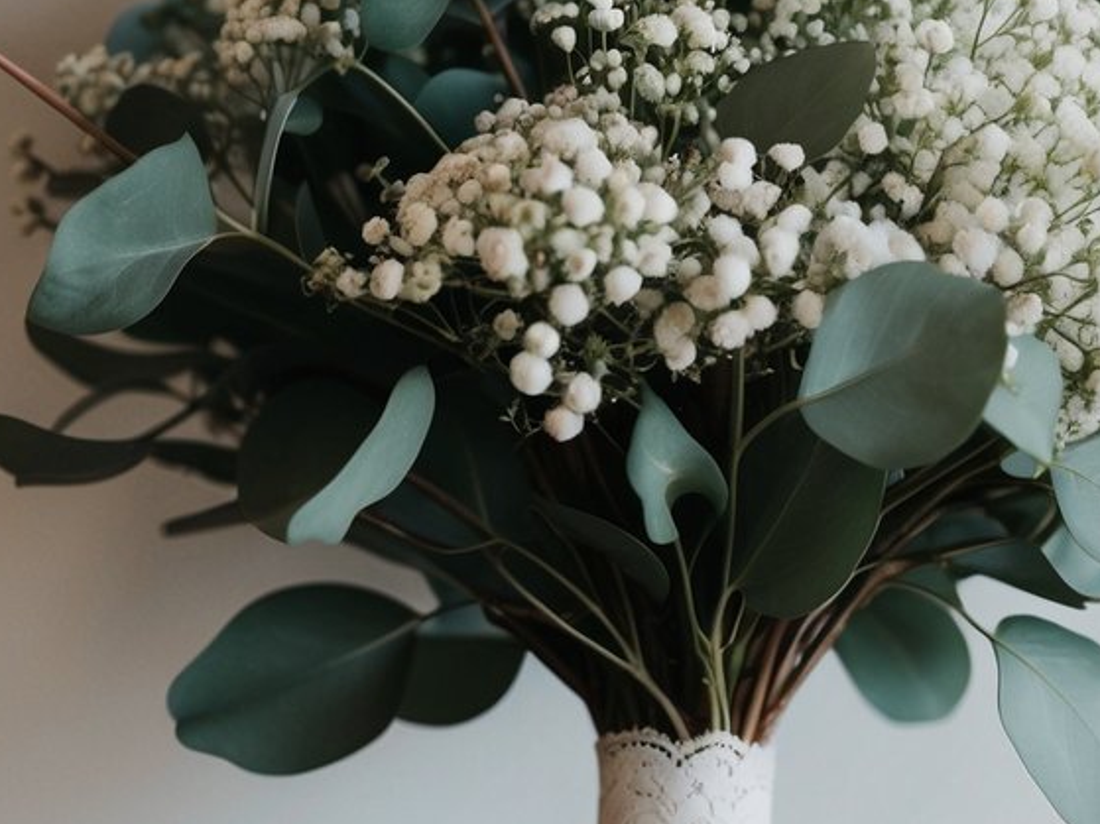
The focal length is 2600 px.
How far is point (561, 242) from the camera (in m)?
0.47
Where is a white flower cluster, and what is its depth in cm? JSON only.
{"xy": [294, 6], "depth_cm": 53.7}
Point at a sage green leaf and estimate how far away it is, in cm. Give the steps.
Location: (296, 679)
Endpoints: (178, 734), (418, 622)
Size in pixels = √((418 − 178)² + (734 − 622)²) = 265 px
Actual size ≈ 6.2 cm
Distance from the camera = focal length × actual size ÷ size in pixels = 2600 × 6.2 ÷ 265 = 60.8 cm
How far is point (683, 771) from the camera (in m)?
0.55
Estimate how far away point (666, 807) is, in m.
0.55
